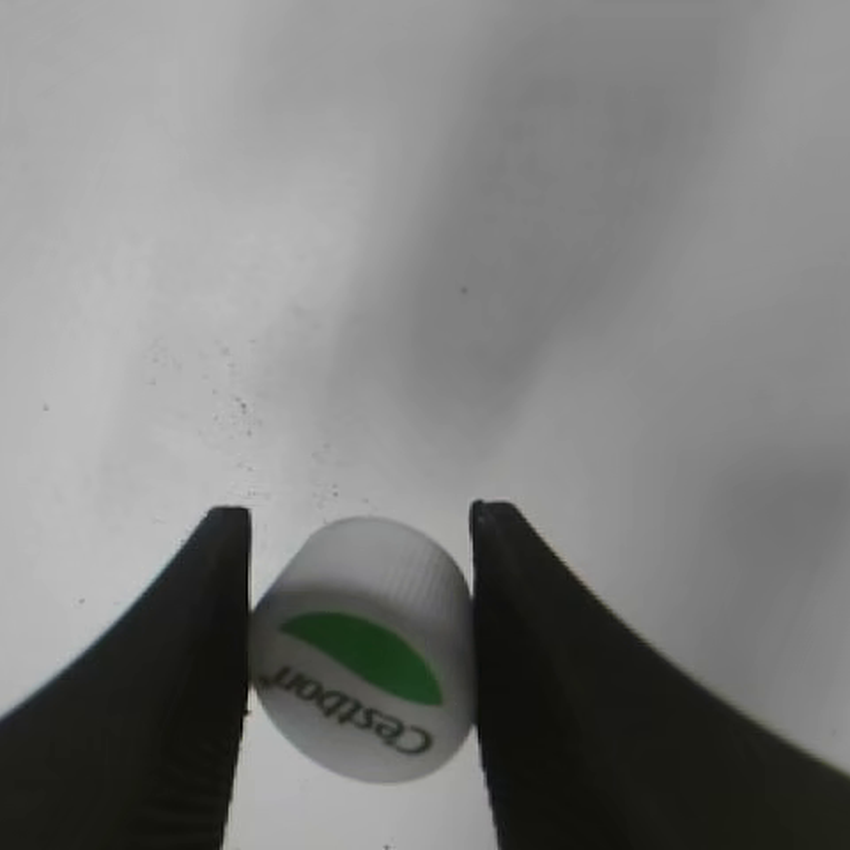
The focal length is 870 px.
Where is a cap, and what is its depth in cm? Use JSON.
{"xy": [362, 649], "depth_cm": 10.9}
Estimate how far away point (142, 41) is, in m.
0.16
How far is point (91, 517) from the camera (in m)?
0.18
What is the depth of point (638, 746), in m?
0.07
